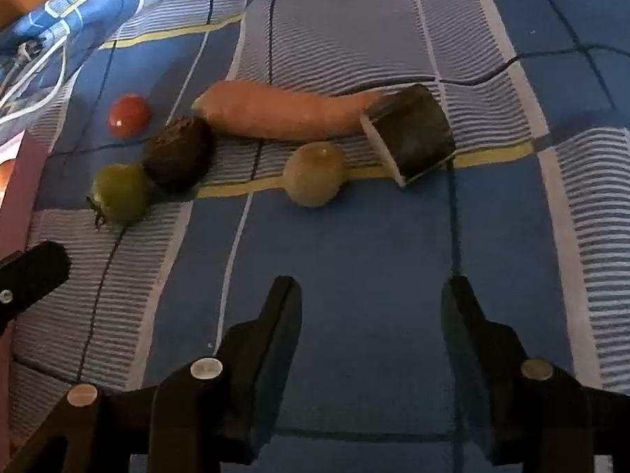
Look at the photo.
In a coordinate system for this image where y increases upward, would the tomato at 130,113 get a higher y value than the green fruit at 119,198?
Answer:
yes
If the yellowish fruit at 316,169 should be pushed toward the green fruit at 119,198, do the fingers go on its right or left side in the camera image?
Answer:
right
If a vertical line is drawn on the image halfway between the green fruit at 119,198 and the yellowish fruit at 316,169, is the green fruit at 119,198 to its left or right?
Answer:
left
